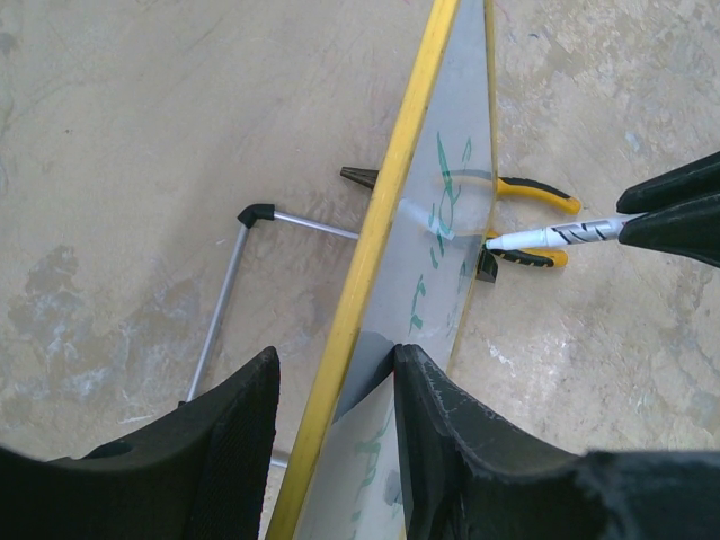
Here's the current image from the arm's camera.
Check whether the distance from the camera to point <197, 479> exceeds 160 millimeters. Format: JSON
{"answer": false}
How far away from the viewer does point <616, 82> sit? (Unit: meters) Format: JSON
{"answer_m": 0.356}
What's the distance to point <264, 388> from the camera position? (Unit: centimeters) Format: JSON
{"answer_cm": 12.5}
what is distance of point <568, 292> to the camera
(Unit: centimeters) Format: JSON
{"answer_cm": 33.0}
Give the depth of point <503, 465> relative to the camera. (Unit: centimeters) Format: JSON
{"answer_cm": 7.0}
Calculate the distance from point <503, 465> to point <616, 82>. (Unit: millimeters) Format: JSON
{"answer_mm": 374}
